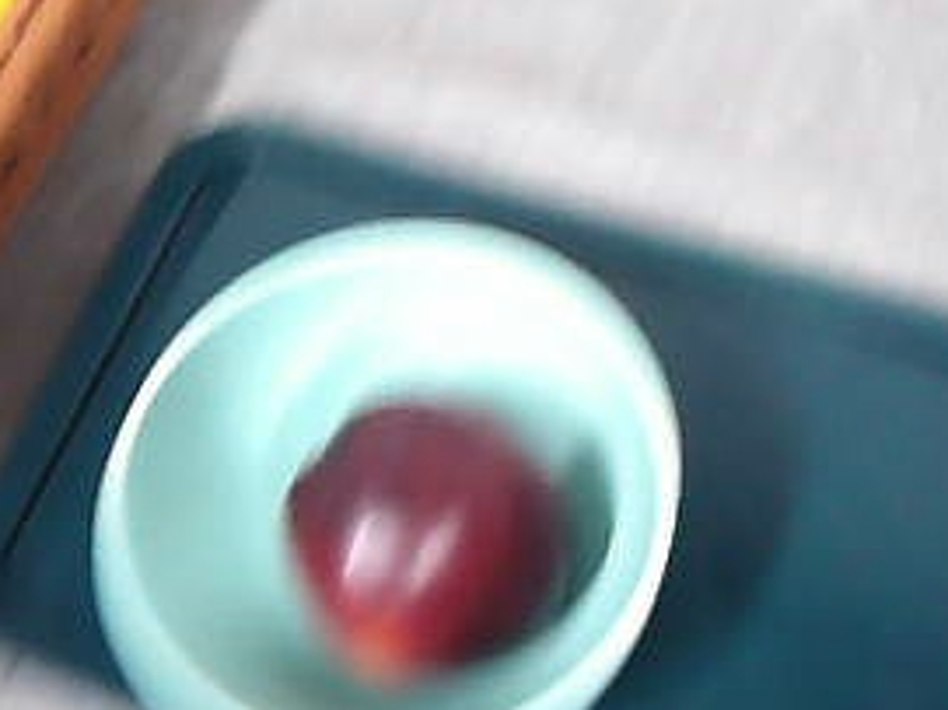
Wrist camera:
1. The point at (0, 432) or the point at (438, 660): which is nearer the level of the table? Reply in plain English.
The one that's lower is the point at (0, 432).
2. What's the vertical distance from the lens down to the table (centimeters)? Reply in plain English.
The camera is 35.3 cm above the table.
